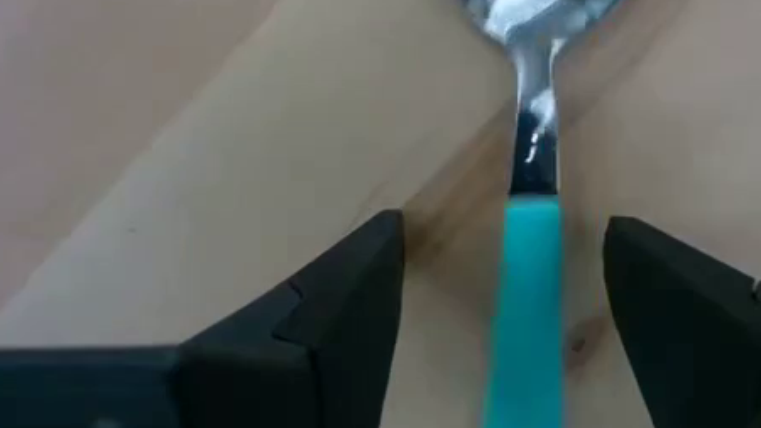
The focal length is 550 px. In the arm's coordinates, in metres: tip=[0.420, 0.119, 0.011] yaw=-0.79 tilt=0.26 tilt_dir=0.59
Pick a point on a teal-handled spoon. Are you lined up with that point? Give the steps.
Teal-handled spoon: pixel (538, 83)
Going straight down, the gripper lands at: (505, 234)
Gap right in the image ~ 0.004 m
Gap up in the image ~ 0.030 m
Image right, in the arm's axes = (cos(yaw), sin(yaw)) = (cos(-0.79), sin(-0.79)) = (0.704, -0.710)
Image up, in the arm's axes = (-sin(yaw), cos(yaw)) = (0.710, 0.704)
Move = gap right * image right + gap up * image up = 0.004 * (0.704, -0.710) + 0.030 * (0.710, 0.704) = (0.024, 0.018) m
New position = tip + move = (0.420, 0.119) + (0.024, 0.018) = (0.444, 0.137) m
Distance to move = sqrt(0.024**2 + 0.018**2) = 0.030 m
Lined up (within 0.02 m)? 0.030 >= 0.02, so no
